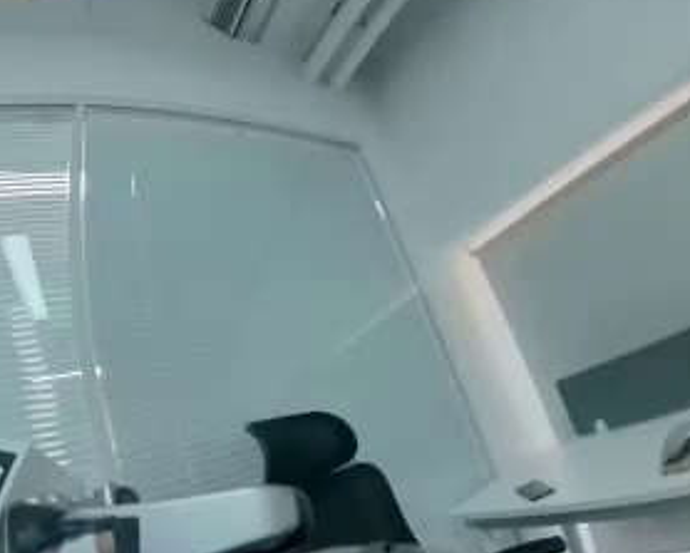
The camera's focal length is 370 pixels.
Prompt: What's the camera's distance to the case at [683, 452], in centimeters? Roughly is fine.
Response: Its depth is about 56 cm.

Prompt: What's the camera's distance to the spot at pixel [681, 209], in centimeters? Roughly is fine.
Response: Its depth is about 105 cm.

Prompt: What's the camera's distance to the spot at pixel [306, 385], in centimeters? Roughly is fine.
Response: Its depth is about 107 cm.

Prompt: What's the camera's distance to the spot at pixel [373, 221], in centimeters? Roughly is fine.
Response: Its depth is about 163 cm.

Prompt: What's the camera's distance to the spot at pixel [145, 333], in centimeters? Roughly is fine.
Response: Its depth is about 93 cm.

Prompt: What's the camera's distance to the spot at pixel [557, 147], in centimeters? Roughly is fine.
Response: Its depth is about 134 cm.

